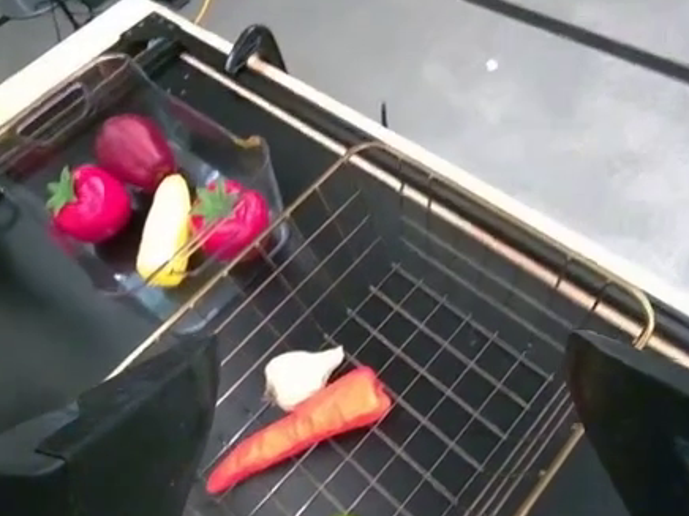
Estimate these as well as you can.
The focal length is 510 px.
<question>The spot at pixel 338,336 — depth? Reply in plain English.</question>
<answer>Roughly 16.9 in from the viewpoint.</answer>
<question>how far away is the spot at pixel 397,44 from the spot at pixel 340,51
Reply in plain English.</question>
<answer>The distance is about 8.4 in.</answer>
<question>I'm trying to tell which is farther from the camera, the spot at pixel 0,273 or the spot at pixel 569,3. Reply in plain English.</question>
<answer>The spot at pixel 569,3.</answer>
<question>From the camera, how far is the spot at pixel 607,489? Reply in plain English.</question>
<answer>It's roughly 13.3 in from the lens.</answer>
<question>how far the spot at pixel 569,3 from the spot at pixel 338,336
Reply in plain English.</question>
<answer>Around 75.1 in, point to point.</answer>
<question>Give me the range from the camera to the spot at pixel 340,51. Reply in plain English.</question>
<answer>Roughly 75.9 in from the viewpoint.</answer>
<question>The spot at pixel 397,44 is how far from the camera? Reply in plain English.</question>
<answer>74.5 in.</answer>
